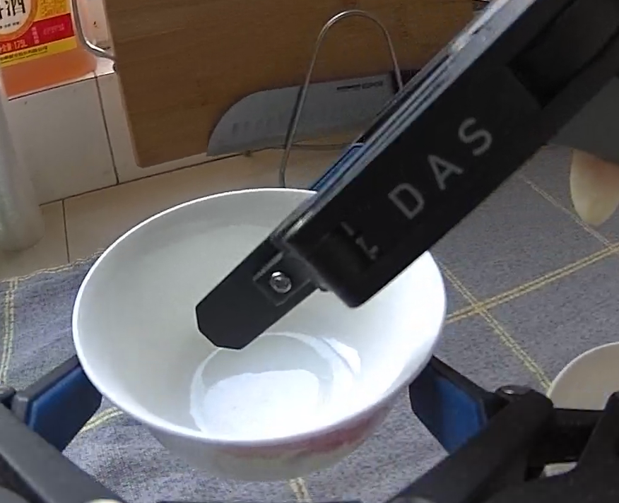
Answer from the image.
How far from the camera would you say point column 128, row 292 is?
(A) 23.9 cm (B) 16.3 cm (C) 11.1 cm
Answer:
(B) 16.3 cm
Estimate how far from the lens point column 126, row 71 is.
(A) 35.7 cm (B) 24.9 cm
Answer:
(A) 35.7 cm
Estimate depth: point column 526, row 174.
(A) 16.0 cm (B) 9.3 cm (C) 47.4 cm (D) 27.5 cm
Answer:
(C) 47.4 cm
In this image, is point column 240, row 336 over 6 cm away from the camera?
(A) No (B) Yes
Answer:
(B) Yes
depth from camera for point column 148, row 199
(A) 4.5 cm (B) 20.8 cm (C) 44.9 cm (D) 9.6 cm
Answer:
(C) 44.9 cm
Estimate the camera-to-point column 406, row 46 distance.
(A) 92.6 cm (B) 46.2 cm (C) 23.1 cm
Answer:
(B) 46.2 cm
